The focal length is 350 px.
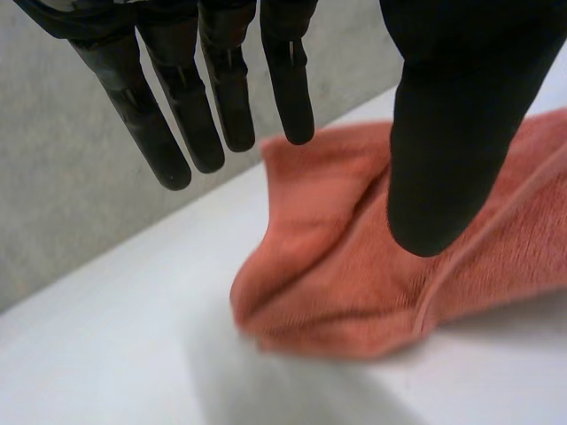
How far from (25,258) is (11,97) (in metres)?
0.261

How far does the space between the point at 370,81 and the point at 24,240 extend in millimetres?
761

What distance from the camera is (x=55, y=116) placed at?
1.835 ft

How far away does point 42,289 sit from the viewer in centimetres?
60.4

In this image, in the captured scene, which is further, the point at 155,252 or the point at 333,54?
the point at 333,54

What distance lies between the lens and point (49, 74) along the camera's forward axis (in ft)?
1.784

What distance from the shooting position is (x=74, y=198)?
0.598 meters

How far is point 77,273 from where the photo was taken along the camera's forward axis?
0.606 m

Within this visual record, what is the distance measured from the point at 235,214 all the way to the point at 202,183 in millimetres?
179

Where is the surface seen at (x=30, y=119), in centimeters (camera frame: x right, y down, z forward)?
(-40.2, -15.2, 54.6)

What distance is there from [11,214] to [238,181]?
0.383 meters

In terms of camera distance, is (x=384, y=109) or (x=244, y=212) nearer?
(x=244, y=212)

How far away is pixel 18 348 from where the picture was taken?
0.442m

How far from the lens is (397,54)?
818 millimetres

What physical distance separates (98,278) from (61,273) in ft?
0.423

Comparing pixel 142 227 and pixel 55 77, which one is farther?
pixel 142 227

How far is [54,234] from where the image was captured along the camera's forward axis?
1.958ft

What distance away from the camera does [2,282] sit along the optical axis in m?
0.580

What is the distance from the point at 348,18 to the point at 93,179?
0.610 metres

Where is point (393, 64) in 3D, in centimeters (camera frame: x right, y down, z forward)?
(25.9, -35.9, 81.9)

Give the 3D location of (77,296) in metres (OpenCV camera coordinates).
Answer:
(-0.308, 0.121, 0.514)
